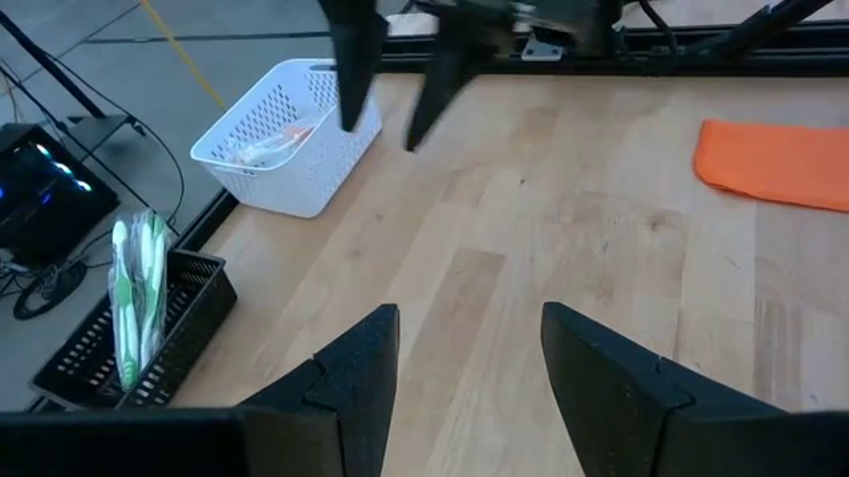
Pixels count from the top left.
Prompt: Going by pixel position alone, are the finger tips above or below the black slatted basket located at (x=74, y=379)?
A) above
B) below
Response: A) above

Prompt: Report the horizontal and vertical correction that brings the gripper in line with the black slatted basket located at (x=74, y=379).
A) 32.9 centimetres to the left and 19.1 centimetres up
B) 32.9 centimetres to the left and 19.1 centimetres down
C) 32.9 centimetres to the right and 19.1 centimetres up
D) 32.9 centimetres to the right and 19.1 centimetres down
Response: B) 32.9 centimetres to the left and 19.1 centimetres down

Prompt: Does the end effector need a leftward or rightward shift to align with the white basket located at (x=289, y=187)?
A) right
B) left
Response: B) left

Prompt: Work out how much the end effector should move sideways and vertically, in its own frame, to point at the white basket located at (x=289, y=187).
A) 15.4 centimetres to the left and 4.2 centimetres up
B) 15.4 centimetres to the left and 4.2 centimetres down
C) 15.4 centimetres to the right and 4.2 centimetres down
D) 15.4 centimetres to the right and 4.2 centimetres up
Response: B) 15.4 centimetres to the left and 4.2 centimetres down

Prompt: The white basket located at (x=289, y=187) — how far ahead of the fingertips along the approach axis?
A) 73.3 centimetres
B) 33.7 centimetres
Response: B) 33.7 centimetres

